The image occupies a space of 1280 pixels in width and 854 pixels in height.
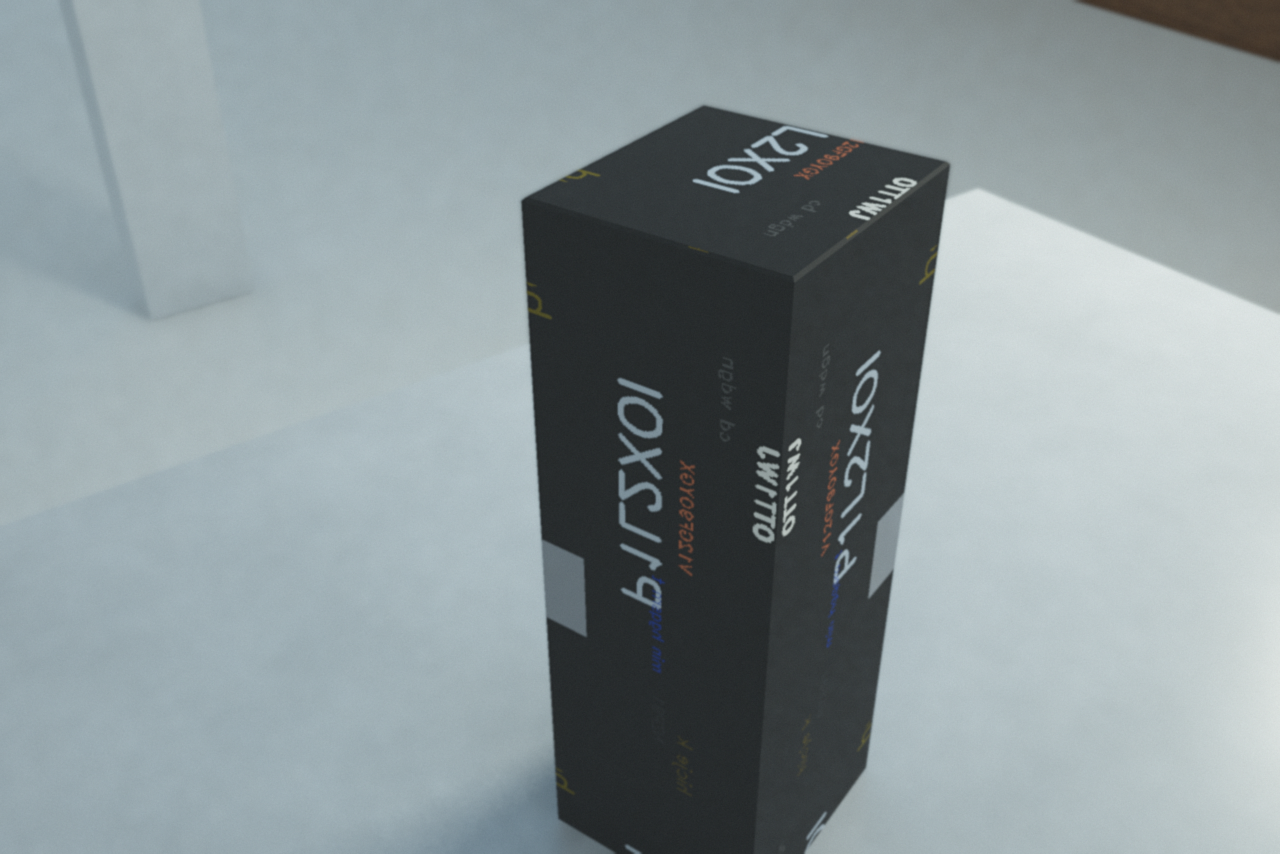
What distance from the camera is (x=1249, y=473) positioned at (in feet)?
1.776

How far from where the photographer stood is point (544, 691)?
436 millimetres

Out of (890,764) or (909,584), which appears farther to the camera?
(909,584)

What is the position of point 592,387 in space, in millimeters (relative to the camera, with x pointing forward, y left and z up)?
(291, 11, 9)

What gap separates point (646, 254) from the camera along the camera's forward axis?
26.2cm

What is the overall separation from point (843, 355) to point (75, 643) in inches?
12.66

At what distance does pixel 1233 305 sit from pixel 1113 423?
0.149 m

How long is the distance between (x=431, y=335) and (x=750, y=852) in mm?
1790

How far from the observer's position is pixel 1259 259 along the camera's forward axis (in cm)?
229.0

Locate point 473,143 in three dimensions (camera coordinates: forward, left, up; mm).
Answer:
(2781, 366, 624)

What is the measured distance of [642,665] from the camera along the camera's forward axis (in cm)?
32.8

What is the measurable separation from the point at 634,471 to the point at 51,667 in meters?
0.267

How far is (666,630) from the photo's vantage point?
12.43 inches

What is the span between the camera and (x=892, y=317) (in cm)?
29.4

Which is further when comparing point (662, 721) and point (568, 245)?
point (662, 721)

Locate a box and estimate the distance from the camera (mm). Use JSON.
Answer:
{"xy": [723, 469], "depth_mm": 278}

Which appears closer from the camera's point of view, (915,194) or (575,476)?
(915,194)

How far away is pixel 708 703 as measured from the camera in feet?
1.048
